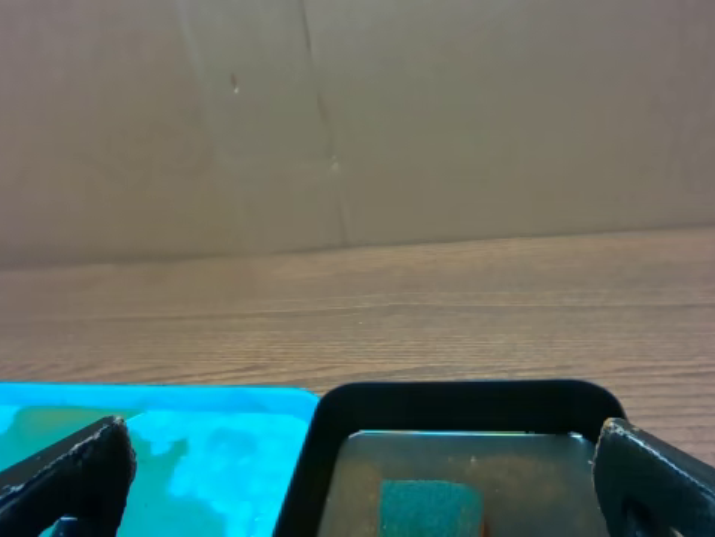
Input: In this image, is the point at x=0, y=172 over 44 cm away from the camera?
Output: yes
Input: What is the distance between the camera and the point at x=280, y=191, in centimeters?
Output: 63.8
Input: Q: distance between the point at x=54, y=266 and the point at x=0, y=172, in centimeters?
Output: 16.1
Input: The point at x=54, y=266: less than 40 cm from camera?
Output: no
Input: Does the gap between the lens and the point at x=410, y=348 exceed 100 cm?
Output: no
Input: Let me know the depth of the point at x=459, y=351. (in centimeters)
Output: 41.9
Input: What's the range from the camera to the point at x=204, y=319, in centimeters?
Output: 54.4
